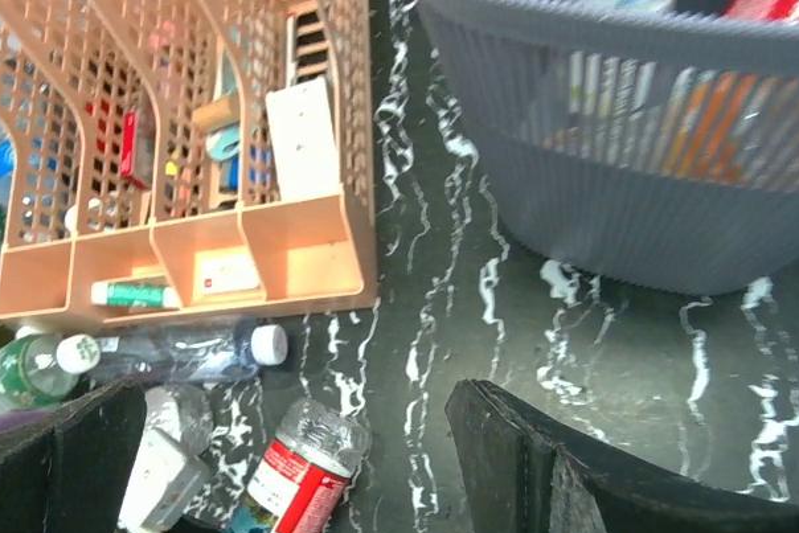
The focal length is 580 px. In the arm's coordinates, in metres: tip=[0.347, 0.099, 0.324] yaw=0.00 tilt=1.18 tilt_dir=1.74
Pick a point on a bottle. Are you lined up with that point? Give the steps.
Bottle: at (318, 449)
Going straight down, the gripper lands at: (468, 449)
Error right in the image ≈ -0.092 m
Error up in the image ≈ -0.001 m
Image right, in the arm's axes = (cos(yaw), sin(yaw)) = (cos(0.00), sin(0.00)) = (1.000, 0.000)
Image up, in the arm's axes = (-sin(yaw), cos(yaw)) = (0.000, 1.000)
Move = error right × image right + error up × image up = -0.092 × (1.000, 0.000) + (-0.001) × (0.000, 1.000) = (-0.092, -0.001) m
Target = tip + move = (0.347, 0.099) + (-0.092, -0.001) = (0.255, 0.098) m
Length of the move = √((-0.092)² + (-0.001)²) = 0.092 m
Lined up (within 0.02 m)? 0.092 ≥ 0.02, so no
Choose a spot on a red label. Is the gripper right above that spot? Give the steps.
Red label: at (322, 486)
Going straight down, the gripper lands at: (468, 449)
Error right in the image ≈ -0.091 m
Error up in the image ≈ -0.025 m
Image right, in the arm's axes = (cos(yaw), sin(yaw)) = (cos(0.00), sin(0.00)) = (1.000, 0.000)
Image up, in the arm's axes = (-sin(yaw), cos(yaw)) = (0.000, 1.000)
Move = error right × image right + error up × image up = -0.091 × (1.000, 0.000) + (-0.025) × (0.000, 1.000) = (-0.091, -0.025) m
Target = tip + move = (0.347, 0.099) + (-0.091, -0.025) = (0.256, 0.074) m
Length of the move = √((-0.091)² + (-0.025)²) = 0.094 m
Lined up (within 0.02 m)? 0.094 ≥ 0.02, so no
